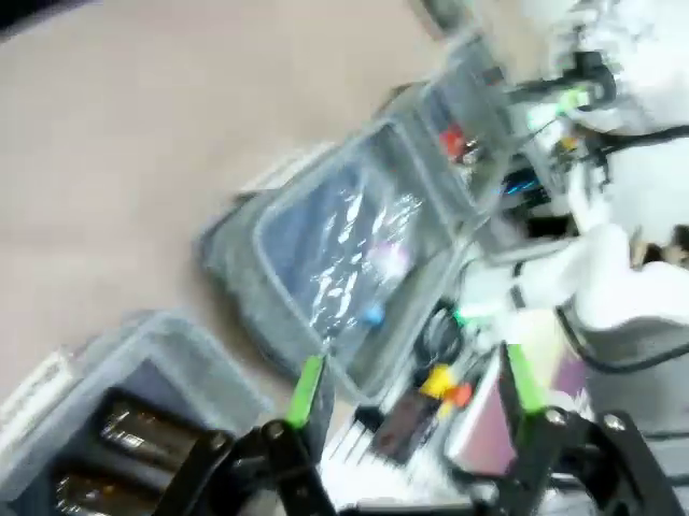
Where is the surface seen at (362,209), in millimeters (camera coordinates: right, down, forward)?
(24, -75, 531)

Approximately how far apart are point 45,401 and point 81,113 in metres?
0.274

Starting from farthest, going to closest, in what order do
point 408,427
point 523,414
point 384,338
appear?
point 408,427 → point 384,338 → point 523,414

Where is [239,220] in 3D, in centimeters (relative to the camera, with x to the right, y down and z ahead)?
(-9.3, -3.8, 33.4)

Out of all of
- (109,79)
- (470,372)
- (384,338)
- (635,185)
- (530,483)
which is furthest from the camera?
(635,185)

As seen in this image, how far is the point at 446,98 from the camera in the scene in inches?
28.99

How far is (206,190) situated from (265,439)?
13.56 inches

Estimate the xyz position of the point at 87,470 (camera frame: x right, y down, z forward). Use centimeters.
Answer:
(-21.7, 17.4, 24.4)

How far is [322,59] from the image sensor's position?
0.536 m

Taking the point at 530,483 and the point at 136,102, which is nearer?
the point at 530,483

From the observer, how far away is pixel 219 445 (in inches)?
3.68

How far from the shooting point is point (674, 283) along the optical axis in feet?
1.783

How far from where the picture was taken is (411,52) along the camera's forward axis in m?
0.705

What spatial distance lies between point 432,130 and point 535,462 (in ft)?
1.734

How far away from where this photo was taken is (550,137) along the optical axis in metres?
1.627

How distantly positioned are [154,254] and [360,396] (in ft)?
0.795

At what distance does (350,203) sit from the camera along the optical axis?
1.707 feet

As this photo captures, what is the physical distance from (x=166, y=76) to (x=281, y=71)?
0.165 meters

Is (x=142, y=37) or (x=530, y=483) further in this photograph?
(x=142, y=37)

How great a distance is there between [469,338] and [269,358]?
1.995ft

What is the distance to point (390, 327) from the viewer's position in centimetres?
47.0

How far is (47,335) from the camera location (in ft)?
0.871

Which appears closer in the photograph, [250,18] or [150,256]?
[150,256]
